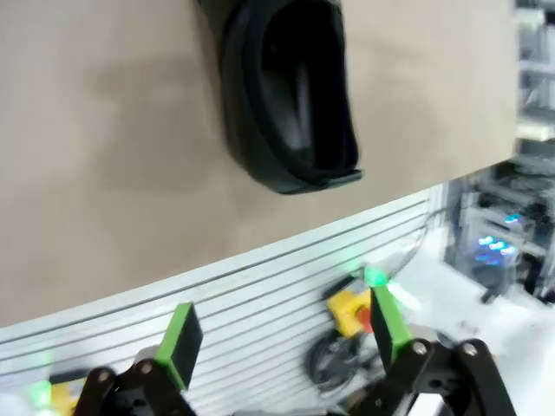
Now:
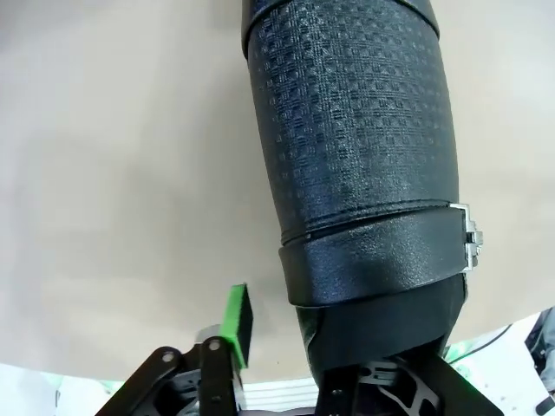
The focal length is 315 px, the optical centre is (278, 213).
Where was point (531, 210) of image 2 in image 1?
[390, 66]
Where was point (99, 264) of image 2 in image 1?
[27, 119]
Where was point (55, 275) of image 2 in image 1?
out of view
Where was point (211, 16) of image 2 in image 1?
out of view
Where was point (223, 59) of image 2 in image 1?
out of view
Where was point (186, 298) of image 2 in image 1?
[107, 146]
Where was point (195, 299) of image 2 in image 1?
[116, 145]
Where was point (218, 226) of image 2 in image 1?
[141, 60]
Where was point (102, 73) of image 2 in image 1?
out of view
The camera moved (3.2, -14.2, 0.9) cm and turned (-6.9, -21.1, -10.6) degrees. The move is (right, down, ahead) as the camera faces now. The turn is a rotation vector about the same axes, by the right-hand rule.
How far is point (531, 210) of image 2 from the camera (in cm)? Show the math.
Match in image 1: (390, 66)
Lens distortion: too large to triangulate
Estimated depth: about 18.7 cm
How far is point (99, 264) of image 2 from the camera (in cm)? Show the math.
Match in image 1: (27, 119)
Lens distortion: too large to triangulate
Estimated depth: about 18.3 cm
